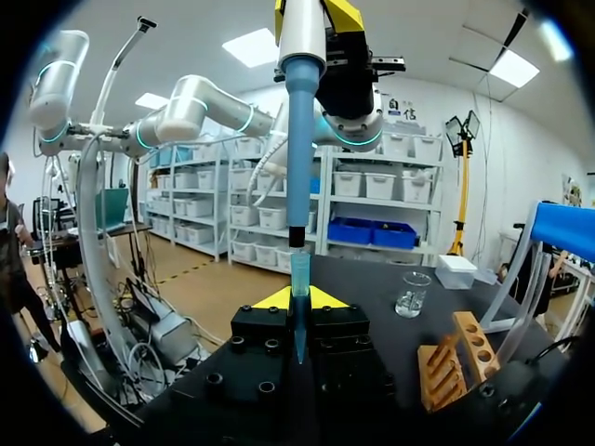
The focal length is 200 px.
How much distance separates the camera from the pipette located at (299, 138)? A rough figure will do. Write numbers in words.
eight centimetres
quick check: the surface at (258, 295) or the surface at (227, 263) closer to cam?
the surface at (258, 295)
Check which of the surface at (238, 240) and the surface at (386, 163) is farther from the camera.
the surface at (238, 240)
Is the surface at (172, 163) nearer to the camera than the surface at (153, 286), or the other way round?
the surface at (153, 286)
